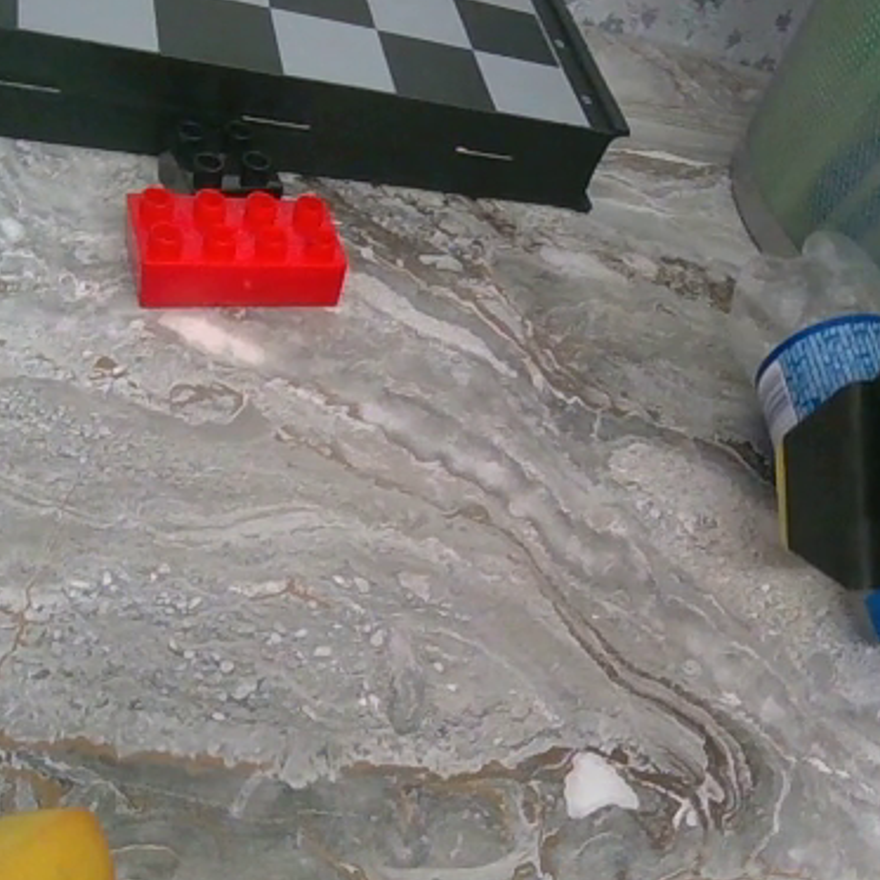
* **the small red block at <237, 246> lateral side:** Left.
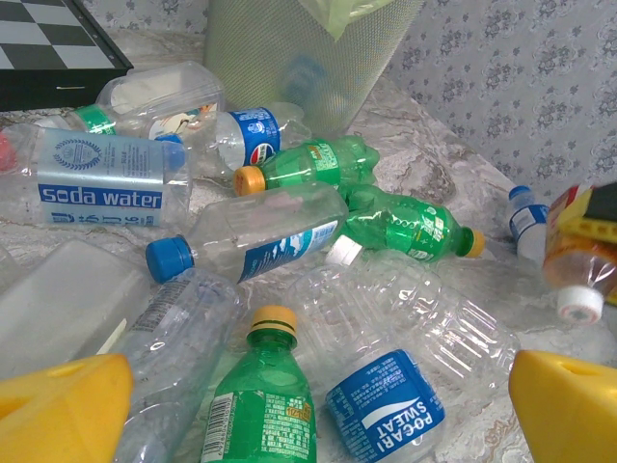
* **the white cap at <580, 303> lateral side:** Right.
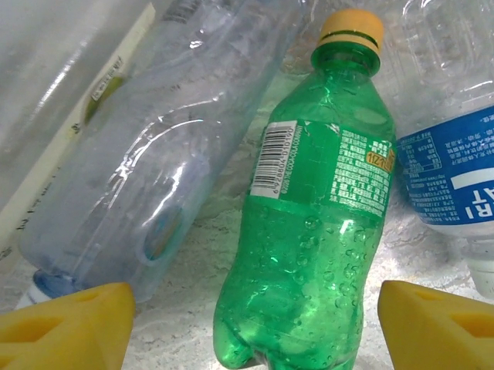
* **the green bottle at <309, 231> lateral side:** Right.
